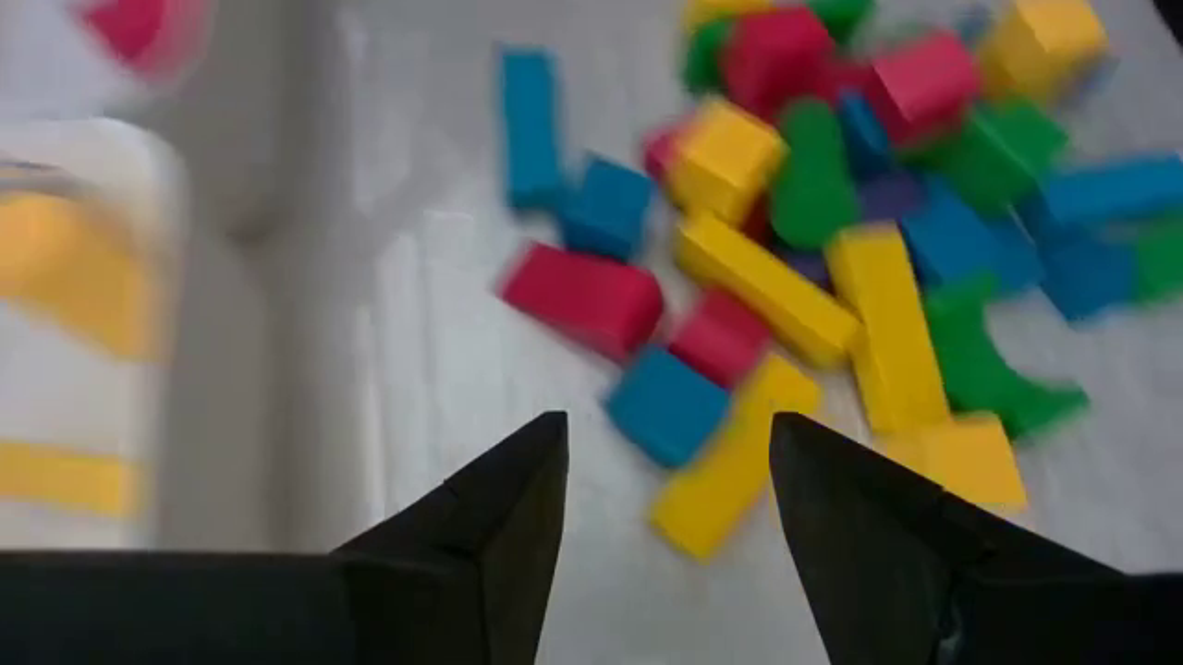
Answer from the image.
Spin the picture half a turn in its own plane. Which side of the green block at (810, 194) is the long yellow block at (76, 481) on then, left or right?
Right
If I flick the long yellow block at (76, 481) sideways toward whichever left-or-right border of the image is farthest, does it go left or right?
Right
To look directly at the green block at (810, 194), should a person sharing the camera's viewpoint turn left or right?
Right
Scanning upward from the bottom edge of the image, which of the green block at (810, 194) or the long yellow block at (76, 481) do you hit first?
The long yellow block
